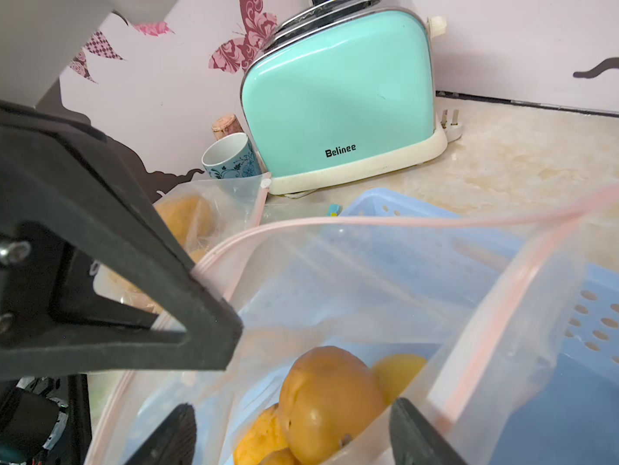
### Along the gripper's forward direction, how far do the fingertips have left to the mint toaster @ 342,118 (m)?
0.355m.

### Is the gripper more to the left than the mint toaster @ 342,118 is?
Yes.

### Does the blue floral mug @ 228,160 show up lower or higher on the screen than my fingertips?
Higher.

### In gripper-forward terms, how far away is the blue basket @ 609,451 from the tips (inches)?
2.1in.

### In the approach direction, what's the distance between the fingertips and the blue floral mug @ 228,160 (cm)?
37.1cm.

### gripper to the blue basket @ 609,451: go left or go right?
Right.

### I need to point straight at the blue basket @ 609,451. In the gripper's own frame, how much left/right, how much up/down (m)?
0.202m right, then 0.103m down.

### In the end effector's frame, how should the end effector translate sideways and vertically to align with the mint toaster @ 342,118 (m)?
0.062m right, then 0.062m up.

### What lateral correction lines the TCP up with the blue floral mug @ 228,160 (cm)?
9.6cm left.

